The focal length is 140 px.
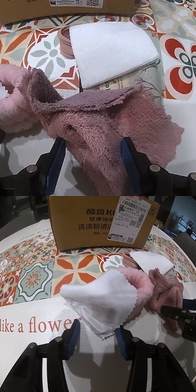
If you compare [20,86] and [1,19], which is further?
[1,19]

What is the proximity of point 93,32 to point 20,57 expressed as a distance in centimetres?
10.5

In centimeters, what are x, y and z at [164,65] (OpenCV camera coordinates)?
(8.0, -4.0, 15.8)

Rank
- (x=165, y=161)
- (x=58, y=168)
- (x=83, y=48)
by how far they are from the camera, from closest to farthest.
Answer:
(x=58, y=168) < (x=165, y=161) < (x=83, y=48)

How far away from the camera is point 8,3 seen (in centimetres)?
14.8

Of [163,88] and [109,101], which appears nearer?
[109,101]

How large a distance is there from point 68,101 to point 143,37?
90 millimetres

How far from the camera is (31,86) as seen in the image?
3.72 inches

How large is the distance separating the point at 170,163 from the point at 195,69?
12.2 cm

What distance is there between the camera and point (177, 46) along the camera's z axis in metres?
0.167

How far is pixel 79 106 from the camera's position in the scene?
10.0 cm

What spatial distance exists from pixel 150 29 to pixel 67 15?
0.126 meters

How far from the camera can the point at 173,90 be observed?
0.147 metres

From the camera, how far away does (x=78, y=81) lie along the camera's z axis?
15.4 centimetres

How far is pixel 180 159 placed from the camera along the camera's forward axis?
12.4 centimetres

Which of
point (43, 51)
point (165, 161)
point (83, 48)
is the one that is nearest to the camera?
point (165, 161)

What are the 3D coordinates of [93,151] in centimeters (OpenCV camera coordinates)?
(-0.4, 4.0, 10.1)

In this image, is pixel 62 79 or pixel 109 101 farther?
pixel 62 79

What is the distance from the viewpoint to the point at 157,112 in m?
0.108

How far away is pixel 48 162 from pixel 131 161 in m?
0.053

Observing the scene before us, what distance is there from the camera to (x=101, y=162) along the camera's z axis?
10.0 cm

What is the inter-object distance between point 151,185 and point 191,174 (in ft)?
0.091

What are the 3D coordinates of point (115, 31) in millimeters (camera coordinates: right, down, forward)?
(19, -70, 139)
